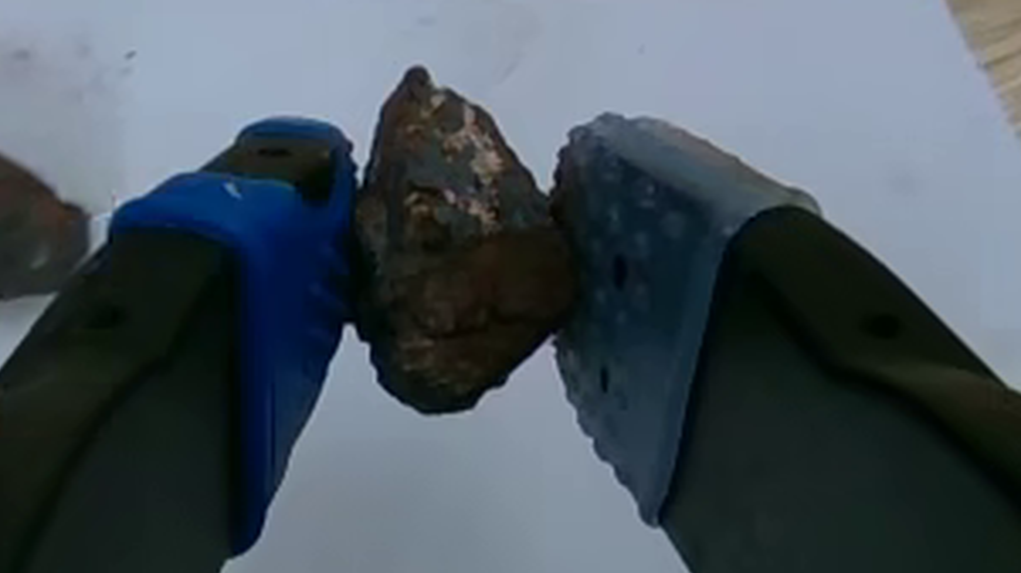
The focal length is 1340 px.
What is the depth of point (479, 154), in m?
0.135
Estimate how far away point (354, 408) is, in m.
0.186
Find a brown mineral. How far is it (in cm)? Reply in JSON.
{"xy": [469, 283], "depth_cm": 13.0}
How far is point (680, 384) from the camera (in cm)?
11.6
